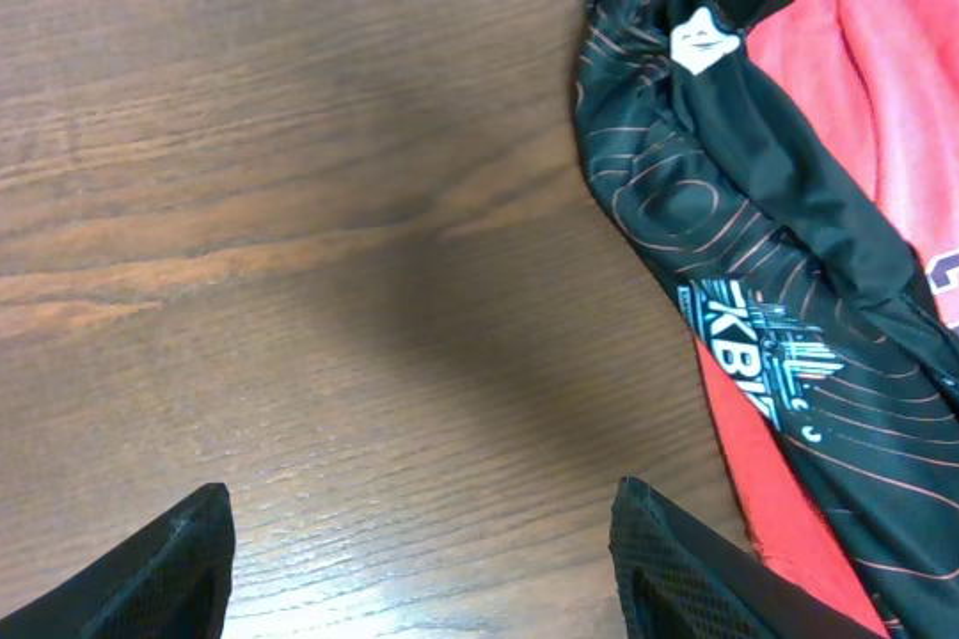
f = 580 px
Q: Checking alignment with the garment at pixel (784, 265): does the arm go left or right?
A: right
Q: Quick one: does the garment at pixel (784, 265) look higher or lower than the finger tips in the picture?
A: higher
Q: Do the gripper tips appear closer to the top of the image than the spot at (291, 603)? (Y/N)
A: Y
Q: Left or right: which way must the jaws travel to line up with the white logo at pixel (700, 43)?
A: right
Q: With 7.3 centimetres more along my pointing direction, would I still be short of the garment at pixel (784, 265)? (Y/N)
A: Y
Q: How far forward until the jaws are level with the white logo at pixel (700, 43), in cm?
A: 23.4
